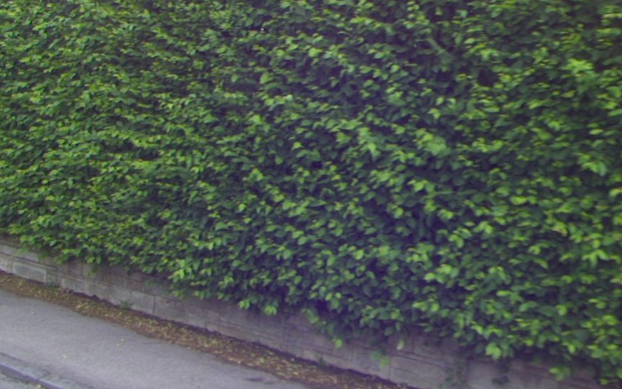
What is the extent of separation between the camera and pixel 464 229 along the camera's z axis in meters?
4.62

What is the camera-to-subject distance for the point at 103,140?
6.24 meters

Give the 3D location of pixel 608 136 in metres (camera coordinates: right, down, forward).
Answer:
(1.75, -0.33, 4.12)

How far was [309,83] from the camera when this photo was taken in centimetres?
519

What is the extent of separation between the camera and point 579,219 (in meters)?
4.27

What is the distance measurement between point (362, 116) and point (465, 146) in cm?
78

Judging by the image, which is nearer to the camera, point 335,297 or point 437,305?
point 437,305

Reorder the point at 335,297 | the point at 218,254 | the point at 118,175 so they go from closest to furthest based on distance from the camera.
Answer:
the point at 335,297 → the point at 218,254 → the point at 118,175

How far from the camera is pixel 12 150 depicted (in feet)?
23.6

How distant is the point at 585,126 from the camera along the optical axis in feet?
14.0

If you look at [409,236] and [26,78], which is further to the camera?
[26,78]

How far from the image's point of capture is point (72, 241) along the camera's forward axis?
6.76 metres

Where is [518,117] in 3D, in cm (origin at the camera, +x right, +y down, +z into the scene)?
(131, -47, 445)

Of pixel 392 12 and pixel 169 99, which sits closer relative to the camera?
pixel 392 12

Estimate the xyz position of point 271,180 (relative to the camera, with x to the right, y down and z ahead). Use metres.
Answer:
(-0.30, -0.11, 5.44)

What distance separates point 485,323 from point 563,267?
60 centimetres

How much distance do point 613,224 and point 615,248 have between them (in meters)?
0.18

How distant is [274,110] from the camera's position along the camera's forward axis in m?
5.18

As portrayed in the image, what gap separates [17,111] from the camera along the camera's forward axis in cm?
725

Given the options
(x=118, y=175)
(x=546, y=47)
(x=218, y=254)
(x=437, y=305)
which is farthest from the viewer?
(x=118, y=175)

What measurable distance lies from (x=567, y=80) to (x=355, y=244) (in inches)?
70.4

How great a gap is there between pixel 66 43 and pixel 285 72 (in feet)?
8.41

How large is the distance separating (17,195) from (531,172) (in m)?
5.10
